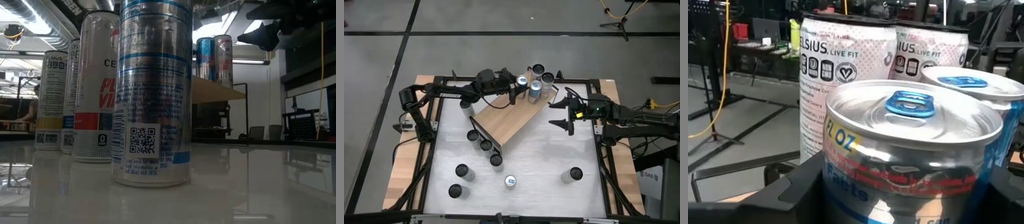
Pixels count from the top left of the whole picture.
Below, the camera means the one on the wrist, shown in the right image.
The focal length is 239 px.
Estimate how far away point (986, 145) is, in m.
0.061
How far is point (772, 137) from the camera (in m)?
2.106
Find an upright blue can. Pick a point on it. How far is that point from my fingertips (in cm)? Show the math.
Where the fingertips would meet: pixel (885, 155), depth: about 11.0 cm
Upright blue can: pixel (909, 162), depth: about 5.7 cm
Ahead = object depth - fingertip depth = 5.7 - 11.0 = -5.3 cm
Right of the fingertips: about 0.1 cm
Down from the fingertips: about -0.7 cm
Total distance = sqrt(ahead^2 + right^2 + down^2) = sqrt((-5.3)^2 + 0.1^2 + (-0.7)^2) = 5.3 cm
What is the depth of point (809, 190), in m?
0.065
